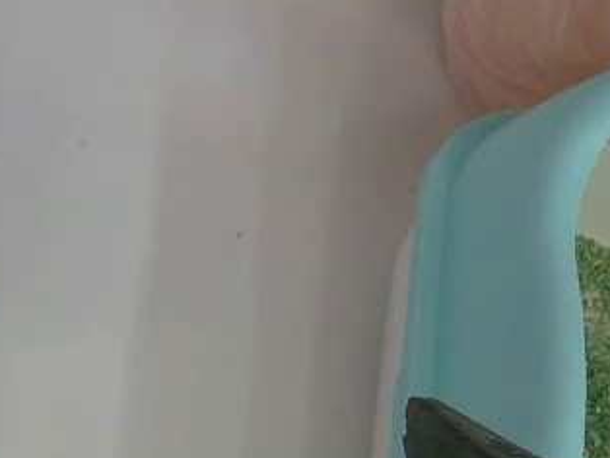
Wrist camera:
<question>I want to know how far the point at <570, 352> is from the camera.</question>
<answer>0.302 m.</answer>
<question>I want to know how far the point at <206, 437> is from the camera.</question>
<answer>0.396 m.</answer>
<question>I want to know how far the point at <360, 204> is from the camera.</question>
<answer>0.505 m.</answer>
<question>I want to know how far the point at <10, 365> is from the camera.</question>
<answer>0.378 m.</answer>
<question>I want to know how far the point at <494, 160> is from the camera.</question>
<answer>0.380 m.</answer>
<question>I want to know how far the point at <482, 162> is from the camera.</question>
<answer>0.390 m.</answer>
